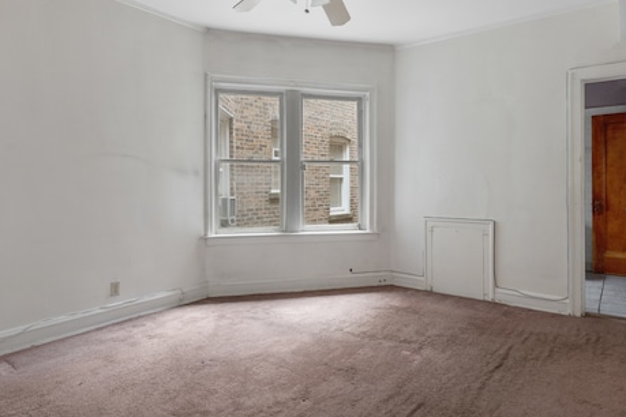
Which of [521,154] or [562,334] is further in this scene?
[521,154]

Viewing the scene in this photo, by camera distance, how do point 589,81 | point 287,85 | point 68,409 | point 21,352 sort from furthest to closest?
1. point 287,85
2. point 589,81
3. point 21,352
4. point 68,409

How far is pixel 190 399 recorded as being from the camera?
7.38 ft

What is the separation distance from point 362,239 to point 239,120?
5.89 ft

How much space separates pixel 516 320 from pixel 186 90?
3511 mm

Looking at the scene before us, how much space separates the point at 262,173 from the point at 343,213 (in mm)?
995

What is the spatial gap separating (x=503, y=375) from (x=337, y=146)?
283 cm

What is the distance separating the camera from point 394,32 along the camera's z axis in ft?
13.6

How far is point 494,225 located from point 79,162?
357 centimetres

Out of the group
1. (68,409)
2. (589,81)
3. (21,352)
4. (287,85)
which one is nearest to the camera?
(68,409)

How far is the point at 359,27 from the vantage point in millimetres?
4048

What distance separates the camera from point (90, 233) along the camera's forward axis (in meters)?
3.31

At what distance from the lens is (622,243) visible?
5.54 m

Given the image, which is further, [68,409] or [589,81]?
[589,81]

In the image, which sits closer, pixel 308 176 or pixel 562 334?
pixel 562 334

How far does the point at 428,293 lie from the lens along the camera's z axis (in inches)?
171

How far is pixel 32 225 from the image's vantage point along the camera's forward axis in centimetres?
297

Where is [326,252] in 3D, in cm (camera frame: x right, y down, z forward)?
(15, 46, 454)

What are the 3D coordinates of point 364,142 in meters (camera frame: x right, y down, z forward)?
(0.57, -0.73, 4.66)

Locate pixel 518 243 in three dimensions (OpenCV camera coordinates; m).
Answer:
(1.87, 0.31, 3.88)

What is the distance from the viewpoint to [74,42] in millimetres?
3157

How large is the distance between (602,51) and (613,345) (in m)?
2.24

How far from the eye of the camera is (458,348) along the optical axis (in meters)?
2.92
